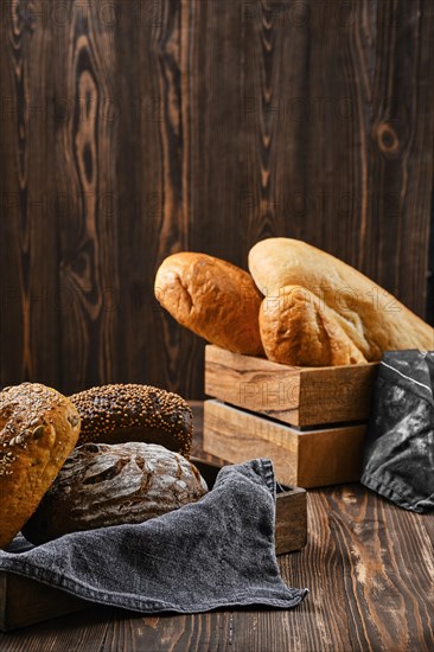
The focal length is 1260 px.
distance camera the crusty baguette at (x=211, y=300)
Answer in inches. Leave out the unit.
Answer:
67.8
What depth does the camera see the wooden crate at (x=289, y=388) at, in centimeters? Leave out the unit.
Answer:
166.1
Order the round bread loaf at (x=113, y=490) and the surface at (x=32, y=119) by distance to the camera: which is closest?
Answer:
round bread loaf at (x=113, y=490)
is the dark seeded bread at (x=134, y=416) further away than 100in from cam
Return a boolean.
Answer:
False
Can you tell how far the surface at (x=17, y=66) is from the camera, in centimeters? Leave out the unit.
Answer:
228.4
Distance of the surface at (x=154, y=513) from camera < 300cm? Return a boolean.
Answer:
True
